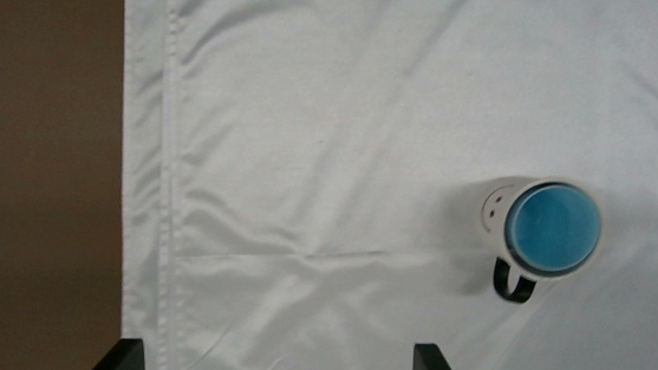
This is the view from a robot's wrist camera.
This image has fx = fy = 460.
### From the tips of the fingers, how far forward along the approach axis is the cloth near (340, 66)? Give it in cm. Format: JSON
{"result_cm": 33.3}

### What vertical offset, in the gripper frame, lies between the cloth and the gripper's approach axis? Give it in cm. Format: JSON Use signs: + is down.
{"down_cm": -16.4}

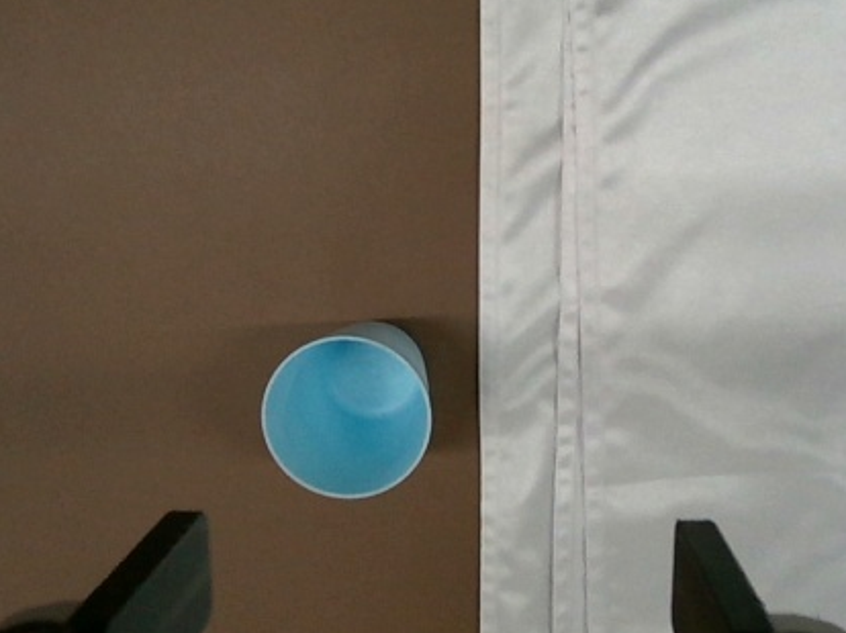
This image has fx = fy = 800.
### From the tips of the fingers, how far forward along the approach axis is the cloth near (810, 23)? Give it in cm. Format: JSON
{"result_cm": 26.5}

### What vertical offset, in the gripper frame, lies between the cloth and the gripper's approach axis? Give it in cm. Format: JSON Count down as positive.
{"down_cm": -16.2}

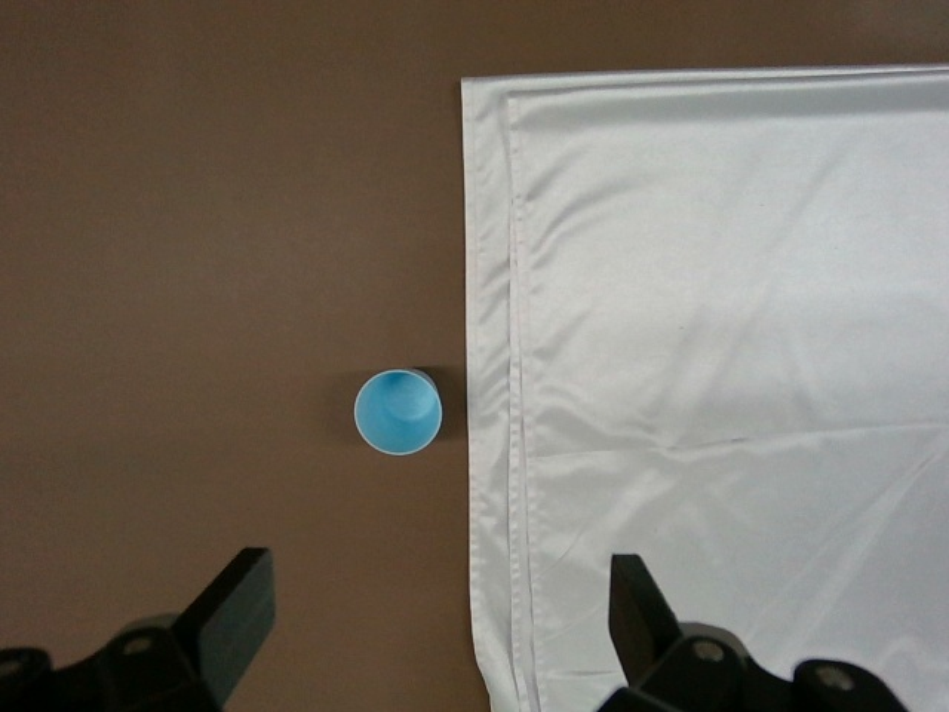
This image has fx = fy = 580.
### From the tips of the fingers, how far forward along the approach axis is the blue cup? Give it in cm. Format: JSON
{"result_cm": 42.3}

